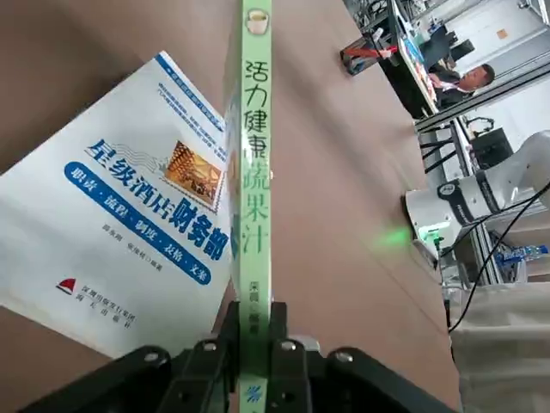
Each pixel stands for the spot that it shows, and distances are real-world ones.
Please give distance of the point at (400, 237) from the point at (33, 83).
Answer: 0.762 m
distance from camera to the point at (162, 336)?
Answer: 0.227 m
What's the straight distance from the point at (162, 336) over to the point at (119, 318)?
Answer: 0.033 m
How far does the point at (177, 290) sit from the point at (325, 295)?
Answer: 0.282 m
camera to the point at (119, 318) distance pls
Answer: 0.210 m
